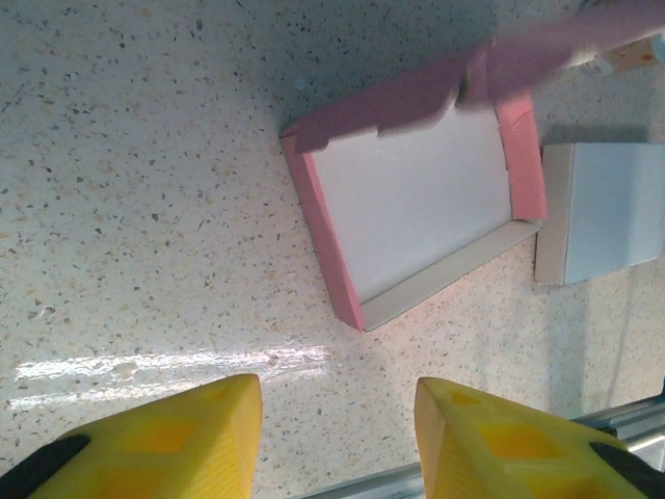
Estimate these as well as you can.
Q1. Please tell me the depth of the surface at (524, 234) as seen from the camera. Roughly is fine.
A1. 14 inches

Q2. Which object, the surface at (170, 360) or the surface at (446, 250), has more distance to the camera?
A2. The surface at (446, 250)

Q3. What's the distance from my viewpoint to the surface at (650, 128)? Roughly is fine.
A3. 19 inches

Q4. Depth estimate for the surface at (639, 235), please. Roughly is fine.
A4. 17 inches

Q5. Judging from the image, how far is the surface at (75, 444) from the surface at (650, 128)? Roughly is fine.
A5. 24 inches

